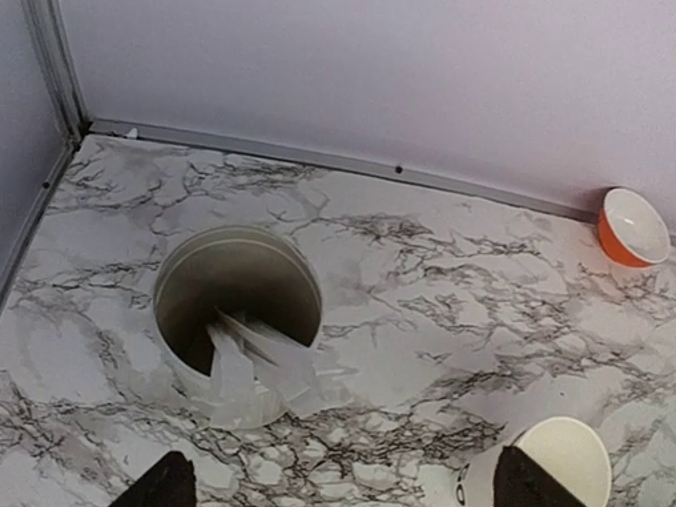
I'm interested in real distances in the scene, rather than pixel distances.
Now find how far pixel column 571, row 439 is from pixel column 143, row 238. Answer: 42.9 cm
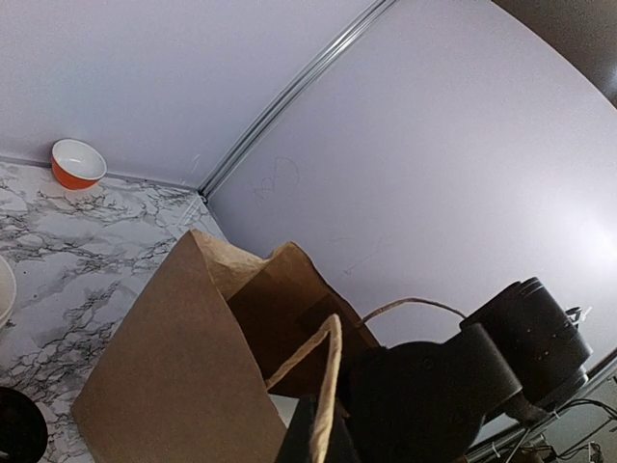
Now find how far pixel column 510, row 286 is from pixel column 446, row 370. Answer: 10.9 cm
